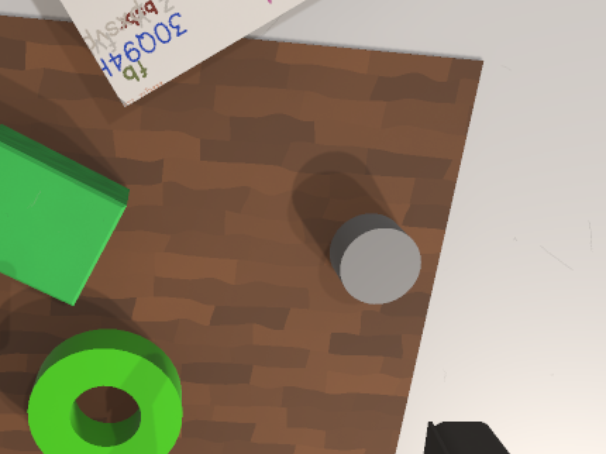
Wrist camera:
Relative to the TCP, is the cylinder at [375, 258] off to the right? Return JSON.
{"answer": true}
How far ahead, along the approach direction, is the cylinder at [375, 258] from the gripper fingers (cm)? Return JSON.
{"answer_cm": 18.3}
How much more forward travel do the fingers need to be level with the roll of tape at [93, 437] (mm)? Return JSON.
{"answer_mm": 184}
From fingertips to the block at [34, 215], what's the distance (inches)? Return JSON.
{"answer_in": 7.1}
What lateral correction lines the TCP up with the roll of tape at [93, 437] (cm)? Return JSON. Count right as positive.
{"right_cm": -3.9}
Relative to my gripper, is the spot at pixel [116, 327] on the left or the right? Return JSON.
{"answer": "left"}
